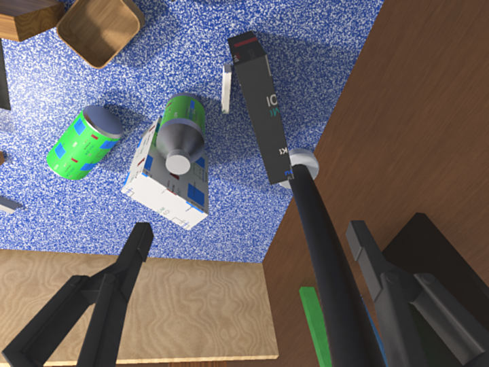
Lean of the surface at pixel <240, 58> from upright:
0 deg
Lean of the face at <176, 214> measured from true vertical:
90 deg
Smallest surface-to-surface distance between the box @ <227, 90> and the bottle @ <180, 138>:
0.030 meters
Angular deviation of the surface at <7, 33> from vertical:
90 deg
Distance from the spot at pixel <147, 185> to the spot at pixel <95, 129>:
0.130 meters
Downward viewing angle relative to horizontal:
50 deg
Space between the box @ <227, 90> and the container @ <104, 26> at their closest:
0.121 meters
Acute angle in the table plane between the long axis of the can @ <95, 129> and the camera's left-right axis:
42 deg
